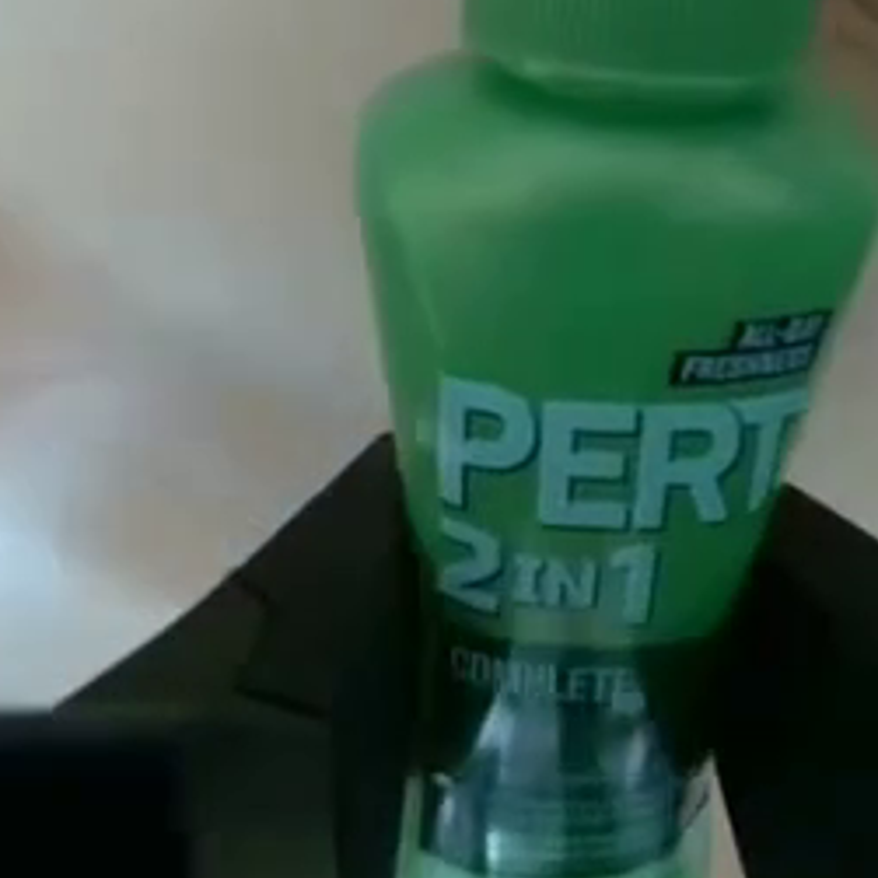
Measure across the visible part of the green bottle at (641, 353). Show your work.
Physical size ≈ 2.9 cm
Edge pixels: (386, 353), (820, 353)
Size in the image = 820 − 386 = 434 px
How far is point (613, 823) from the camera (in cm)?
8.4
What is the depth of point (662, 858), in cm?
8.7
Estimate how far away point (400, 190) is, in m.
0.073
